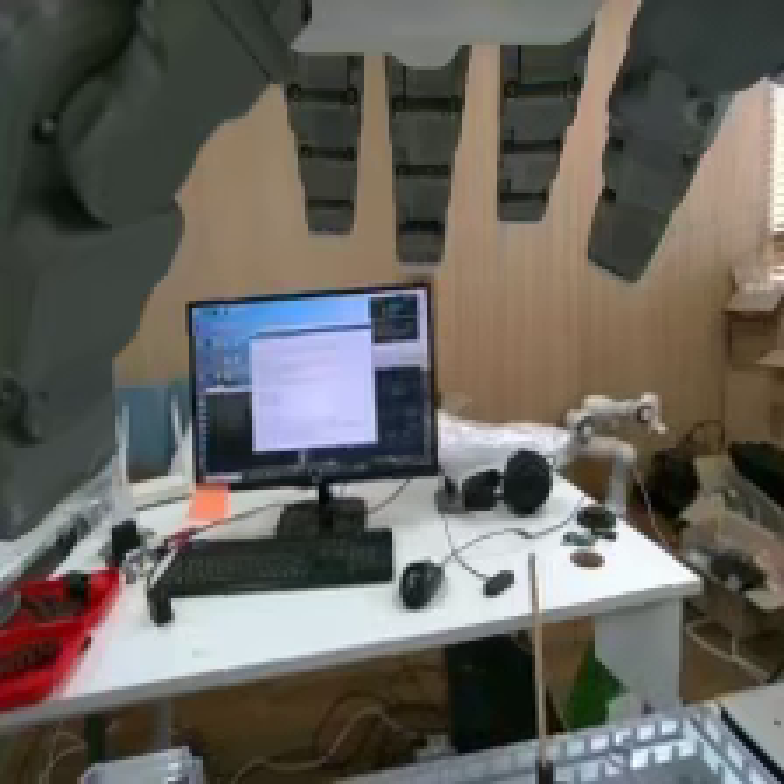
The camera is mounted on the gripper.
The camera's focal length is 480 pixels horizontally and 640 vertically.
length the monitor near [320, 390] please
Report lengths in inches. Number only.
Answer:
20.7
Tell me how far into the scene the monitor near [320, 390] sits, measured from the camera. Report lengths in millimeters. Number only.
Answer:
1070
